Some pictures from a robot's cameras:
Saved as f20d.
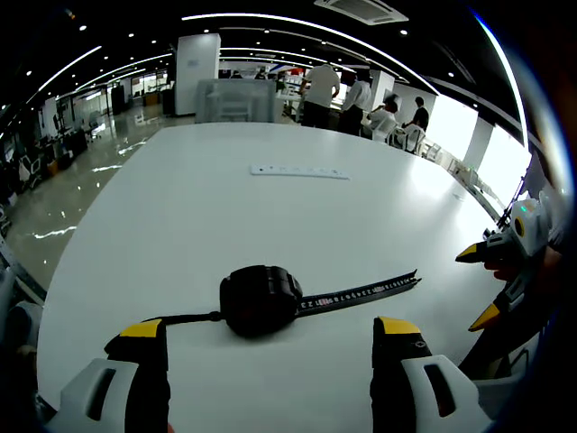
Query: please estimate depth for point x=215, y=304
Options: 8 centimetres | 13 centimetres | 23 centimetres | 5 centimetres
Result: 23 centimetres
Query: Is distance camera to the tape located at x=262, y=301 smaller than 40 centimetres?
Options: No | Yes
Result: Yes
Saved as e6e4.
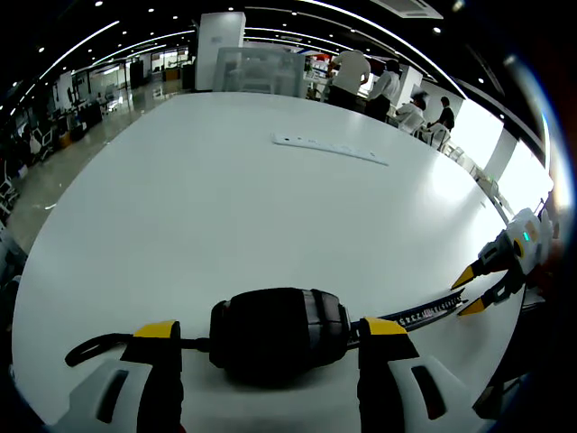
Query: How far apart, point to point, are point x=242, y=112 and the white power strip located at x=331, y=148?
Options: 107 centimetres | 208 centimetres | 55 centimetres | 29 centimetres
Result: 29 centimetres
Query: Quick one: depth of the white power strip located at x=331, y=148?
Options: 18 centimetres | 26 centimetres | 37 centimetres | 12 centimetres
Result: 37 centimetres
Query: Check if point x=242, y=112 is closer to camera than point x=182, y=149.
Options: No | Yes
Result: No
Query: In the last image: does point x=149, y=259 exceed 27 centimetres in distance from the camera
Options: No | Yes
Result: No
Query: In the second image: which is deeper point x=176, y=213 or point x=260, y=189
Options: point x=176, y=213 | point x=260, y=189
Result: point x=260, y=189
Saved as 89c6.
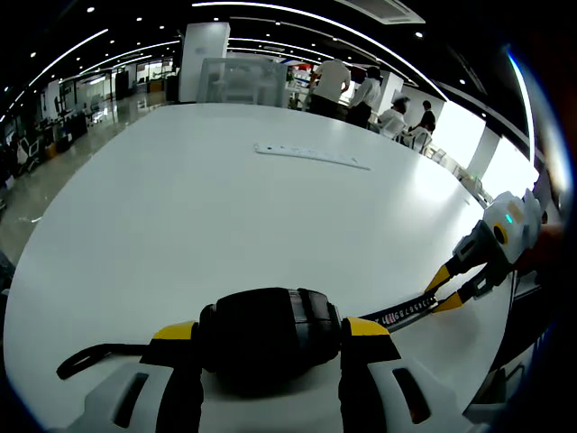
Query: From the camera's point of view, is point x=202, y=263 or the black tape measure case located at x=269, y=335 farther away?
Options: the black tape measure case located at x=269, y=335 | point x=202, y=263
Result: point x=202, y=263
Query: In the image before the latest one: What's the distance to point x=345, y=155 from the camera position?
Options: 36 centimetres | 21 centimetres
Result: 36 centimetres
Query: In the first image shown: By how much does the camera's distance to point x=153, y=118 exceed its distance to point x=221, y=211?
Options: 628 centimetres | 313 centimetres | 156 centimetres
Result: 313 centimetres
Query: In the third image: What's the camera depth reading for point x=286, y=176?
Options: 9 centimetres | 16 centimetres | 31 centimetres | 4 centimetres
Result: 31 centimetres
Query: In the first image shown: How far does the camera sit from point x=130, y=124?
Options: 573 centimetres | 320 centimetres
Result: 320 centimetres
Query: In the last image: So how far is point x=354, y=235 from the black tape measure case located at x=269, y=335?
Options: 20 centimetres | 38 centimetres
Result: 20 centimetres
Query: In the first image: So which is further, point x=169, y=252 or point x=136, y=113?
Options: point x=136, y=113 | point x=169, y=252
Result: point x=136, y=113
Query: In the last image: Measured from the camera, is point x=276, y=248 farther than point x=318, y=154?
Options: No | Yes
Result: No
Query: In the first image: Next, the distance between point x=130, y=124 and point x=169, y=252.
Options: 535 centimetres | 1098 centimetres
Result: 535 centimetres
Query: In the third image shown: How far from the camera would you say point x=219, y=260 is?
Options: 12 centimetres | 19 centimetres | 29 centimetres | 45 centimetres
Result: 19 centimetres
